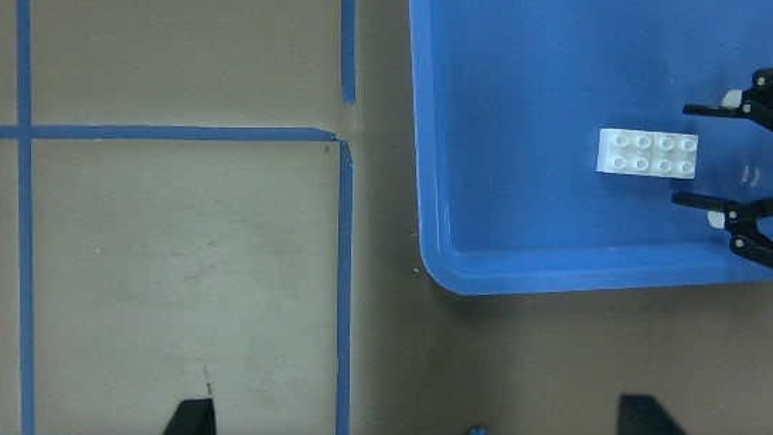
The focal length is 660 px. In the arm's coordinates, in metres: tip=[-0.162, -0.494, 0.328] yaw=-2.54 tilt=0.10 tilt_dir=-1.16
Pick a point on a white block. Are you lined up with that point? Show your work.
White block: at (627, 152)
Going straight down, the gripper lands at: (381, 238)
Gap right in the image ~ 0.180 m
Gap up in the image ~ 0.062 m
Image right, in the arm's axes = (cos(yaw), sin(yaw)) = (cos(-2.54), sin(-2.54)) = (-0.824, -0.566)
Image up, in the arm's axes = (-sin(yaw), cos(yaw)) = (0.566, -0.824)
Move = gap right * image right + gap up * image up = 0.180 * (-0.824, -0.566) + 0.062 * (0.566, -0.824) = (-0.113, -0.153) m
New position = tip + move = (-0.162, -0.494) + (-0.113, -0.153) = (-0.275, -0.647) m
Distance to move = sqrt((-0.113)**2 + (-0.153)**2) = 0.190 m
Lined up (within 0.02 m)? 0.190 >= 0.02, so no
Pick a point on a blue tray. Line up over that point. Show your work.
Blue tray: at (565, 24)
Going straight down, the gripper lands at: (381, 238)
Gap right in the image ~ 0.140 m
Gap up in the image ~ 0.158 m
Image right, in the arm's axes = (cos(yaw), sin(yaw)) = (cos(-2.54), sin(-2.54)) = (-0.824, -0.566)
Image up, in the arm's axes = (-sin(yaw), cos(yaw)) = (0.566, -0.824)
Move = gap right * image right + gap up * image up = 0.140 * (-0.824, -0.566) + 0.158 * (0.566, -0.824) = (-0.026, -0.209) m
New position = tip + move = (-0.162, -0.494) + (-0.026, -0.209) = (-0.188, -0.703) m
Distance to move = sqrt((-0.026)**2 + (-0.209)**2) = 0.211 m
Lined up before moving (within 0.02 m)? 0.211 >= 0.02, so no
